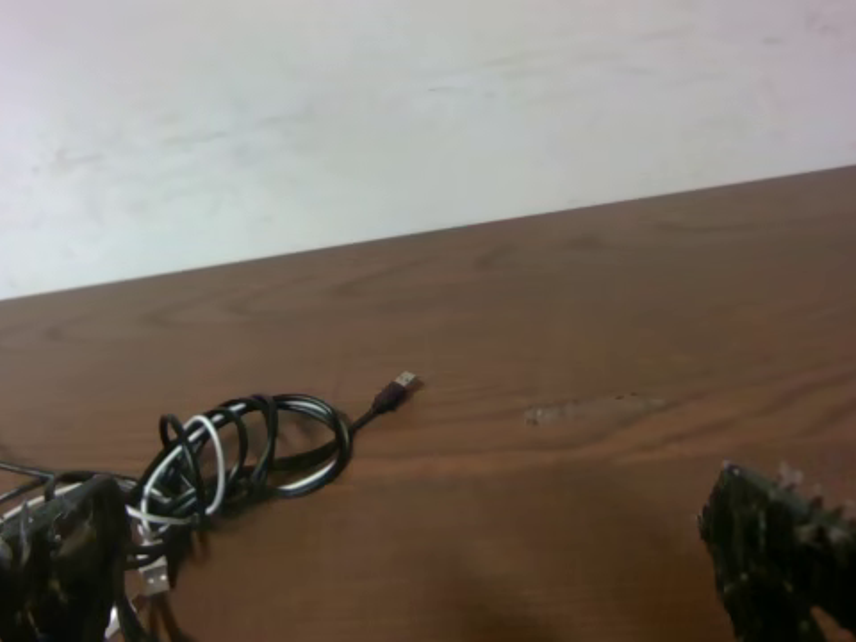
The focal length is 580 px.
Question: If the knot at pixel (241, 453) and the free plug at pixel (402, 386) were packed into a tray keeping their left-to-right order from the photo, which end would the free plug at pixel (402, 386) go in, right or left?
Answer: right

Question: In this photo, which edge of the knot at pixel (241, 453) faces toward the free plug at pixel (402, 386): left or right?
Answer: right

